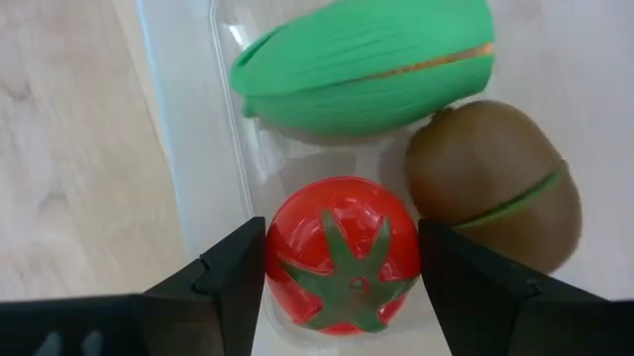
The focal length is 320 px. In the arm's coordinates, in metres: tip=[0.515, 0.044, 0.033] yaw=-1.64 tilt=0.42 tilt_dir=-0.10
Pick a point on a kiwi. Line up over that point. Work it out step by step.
Kiwi: pixel (495, 183)
Spot straight below the gripper: (349, 237)
Gap right in the picture ~ 0.041 m
Gap up in the picture ~ 0.018 m
Picture right, in the arm's axes = (cos(yaw), sin(yaw)) = (cos(-1.64), sin(-1.64)) = (-0.069, -0.998)
Picture up, in the arm's axes = (-sin(yaw), cos(yaw)) = (0.998, -0.069)
Move = gap right * picture right + gap up * picture up = 0.041 * (-0.069, -0.998) + 0.018 * (0.998, -0.069) = (0.015, -0.042) m
Goal = tip + move = (0.515, 0.044) + (0.015, -0.042) = (0.530, 0.002) m
Distance to move = sqrt(0.015**2 + (-0.042)**2) = 0.045 m
Lined up before the move (within 0.02 m)? 0.045 >= 0.02, so no
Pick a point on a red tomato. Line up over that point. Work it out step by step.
Red tomato: pixel (342, 255)
Spot straight below the gripper: (349, 237)
Gap right in the picture ~ -0.004 m
Gap up in the picture ~ -0.003 m
Picture right, in the arm's axes = (cos(yaw), sin(yaw)) = (cos(-1.64), sin(-1.64)) = (-0.069, -0.998)
Picture up, in the arm's axes = (-sin(yaw), cos(yaw)) = (0.998, -0.069)
Move = gap right * picture right + gap up * picture up = -0.004 * (-0.069, -0.998) + (-0.003) * (0.998, -0.069) = (-0.003, 0.004) m
Goal = tip + move = (0.515, 0.044) + (-0.003, 0.004) = (0.512, 0.048) m
Distance to move = sqrt((-0.003)**2 + 0.004**2) = 0.005 m
Lined up before the move (within 0.02 m)? 0.005 < 0.02, so yes
